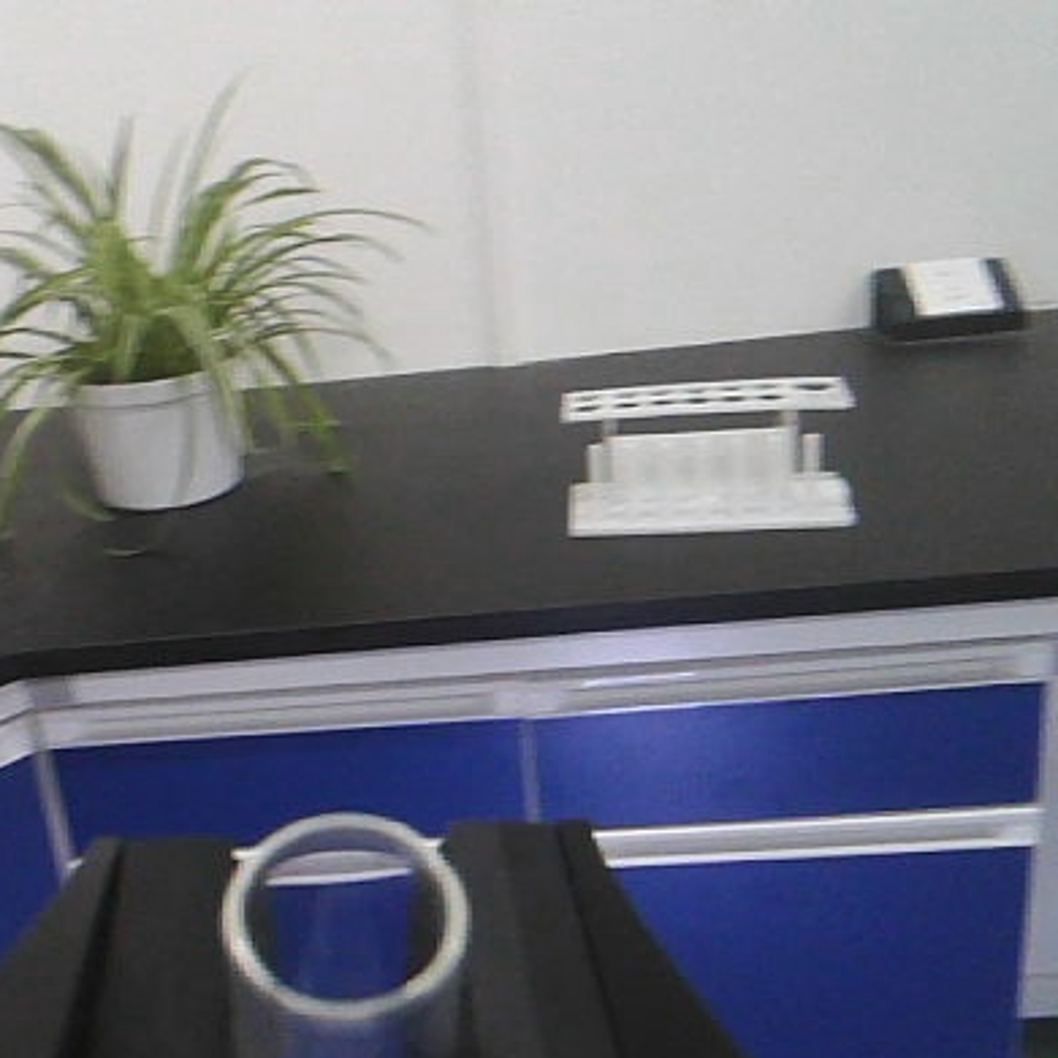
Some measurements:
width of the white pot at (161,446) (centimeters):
14.4
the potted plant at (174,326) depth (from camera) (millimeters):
1217
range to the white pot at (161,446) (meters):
1.245
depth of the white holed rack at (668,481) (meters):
1.119
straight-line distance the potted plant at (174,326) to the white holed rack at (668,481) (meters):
0.459
